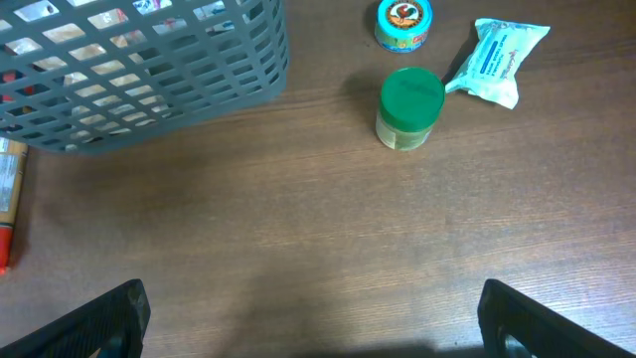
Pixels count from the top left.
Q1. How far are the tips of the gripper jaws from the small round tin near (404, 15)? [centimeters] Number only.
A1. 43.2

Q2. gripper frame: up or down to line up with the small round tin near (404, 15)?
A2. up

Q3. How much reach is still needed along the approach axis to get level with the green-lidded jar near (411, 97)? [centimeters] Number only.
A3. 26.8

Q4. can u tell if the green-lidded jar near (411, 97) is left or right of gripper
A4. right

